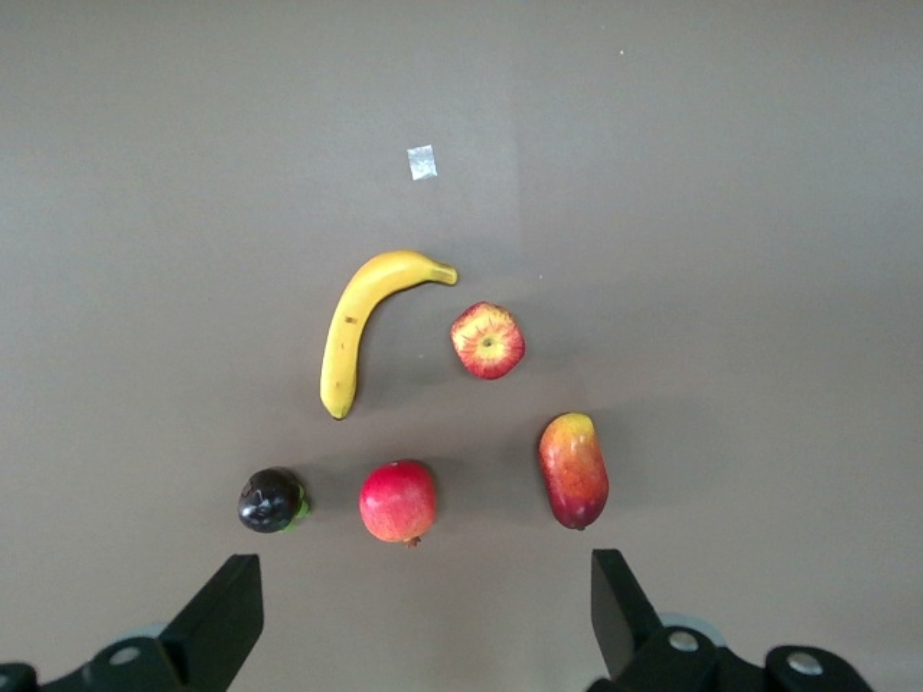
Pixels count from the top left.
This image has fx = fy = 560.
- How far apart sideways are the gripper tips and the long yellow banana, and in what direction?
Options: left by 5.4 centimeters | right by 5.4 centimeters
- left by 5.4 centimeters
- What does the arm have to do, in the gripper's frame, to bring its fingertips to the apple at (488, 342)?
Options: right by 3.0 centimeters, down by 4.0 centimeters, forward by 35.4 centimeters | right by 3.0 centimeters, up by 4.0 centimeters, forward by 35.4 centimeters | left by 3.0 centimeters, down by 4.0 centimeters, forward by 35.4 centimeters | left by 3.0 centimeters, up by 4.0 centimeters, forward by 35.4 centimeters
- right by 3.0 centimeters, up by 4.0 centimeters, forward by 35.4 centimeters
- Distance from the jaw tips to the small dark fruit at (270, 503) along the approach axis?
Options: 24.0 centimeters | 37.3 centimeters
- 37.3 centimeters
- Does the small dark fruit at (270, 503) lie on the left-hand or right-hand side of the gripper?
Options: left | right
- left
- camera image wise should i go up or down to be aiming at the long yellow banana
Options: down | up
- up
- How much farther forward along the gripper's axis is the long yellow banana than the fingertips?
Options: 37.5 centimeters | 21.4 centimeters
- 37.5 centimeters
